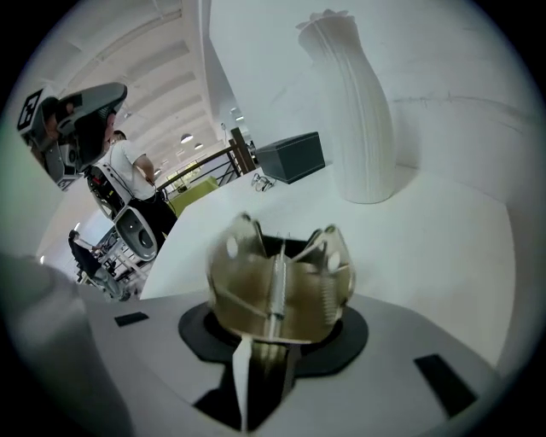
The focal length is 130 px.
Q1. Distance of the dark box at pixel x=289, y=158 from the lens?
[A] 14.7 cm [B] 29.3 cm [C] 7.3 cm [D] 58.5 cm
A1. [B] 29.3 cm

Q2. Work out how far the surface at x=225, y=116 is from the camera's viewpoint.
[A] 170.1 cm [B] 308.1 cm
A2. [B] 308.1 cm

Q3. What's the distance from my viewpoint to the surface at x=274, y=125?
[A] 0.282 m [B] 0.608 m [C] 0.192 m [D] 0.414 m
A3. [B] 0.608 m

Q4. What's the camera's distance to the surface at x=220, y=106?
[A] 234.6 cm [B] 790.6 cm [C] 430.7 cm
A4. [A] 234.6 cm

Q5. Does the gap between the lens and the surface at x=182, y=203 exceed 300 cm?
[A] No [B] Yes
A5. [A] No

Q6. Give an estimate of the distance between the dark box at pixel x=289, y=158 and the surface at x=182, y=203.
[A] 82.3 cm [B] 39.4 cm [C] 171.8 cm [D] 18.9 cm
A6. [C] 171.8 cm

